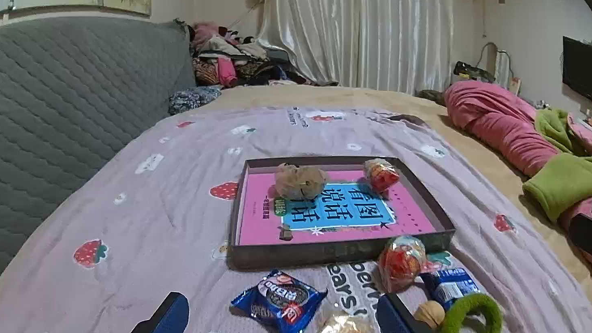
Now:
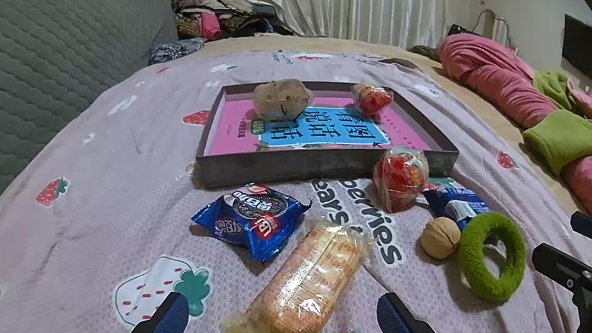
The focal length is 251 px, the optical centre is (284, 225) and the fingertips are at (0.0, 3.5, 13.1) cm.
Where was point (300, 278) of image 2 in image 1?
out of view
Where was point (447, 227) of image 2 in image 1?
[433, 311]
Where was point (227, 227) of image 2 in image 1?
[261, 312]
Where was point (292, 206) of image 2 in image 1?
[312, 295]
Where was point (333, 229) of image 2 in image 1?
[343, 318]
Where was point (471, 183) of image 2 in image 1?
[465, 257]
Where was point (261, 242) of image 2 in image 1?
[289, 325]
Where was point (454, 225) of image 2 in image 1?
[440, 308]
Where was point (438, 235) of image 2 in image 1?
[425, 318]
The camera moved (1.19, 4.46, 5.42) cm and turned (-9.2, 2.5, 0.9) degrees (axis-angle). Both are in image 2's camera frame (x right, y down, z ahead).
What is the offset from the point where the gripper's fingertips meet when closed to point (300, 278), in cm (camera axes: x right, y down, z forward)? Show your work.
Same point in image 1: out of view, so can't triangulate
Estimated depth ~ 13.8 cm
Right of the camera = (x - centre x) * depth / focal length = (300 - 284) * 13.8 / 251 = 0.9 cm
Down from the camera = (y - centre y) * depth / focal length = (278 - 225) * 13.8 / 251 = 2.9 cm
Offset = (right, down, depth) - fingertips = (0.9, 2.9, 13.8) - (0.0, 3.5, 13.1) = (0.9, -0.6, 0.7) cm
Between the fingers? maybe
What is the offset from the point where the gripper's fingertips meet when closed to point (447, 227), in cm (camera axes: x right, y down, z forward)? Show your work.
Same point in image 1: (433, 311)
Lens distortion: too large to triangulate
Estimated depth ~ 16.0 cm
Right of the camera ~ 12.2 cm
Down from the camera ~ 0.2 cm
Offset = (right, down, depth) - fingertips = (12.2, 0.2, 16.0) - (0.0, 3.5, 13.1) = (12.2, -3.3, 2.9) cm
Between the fingers? no
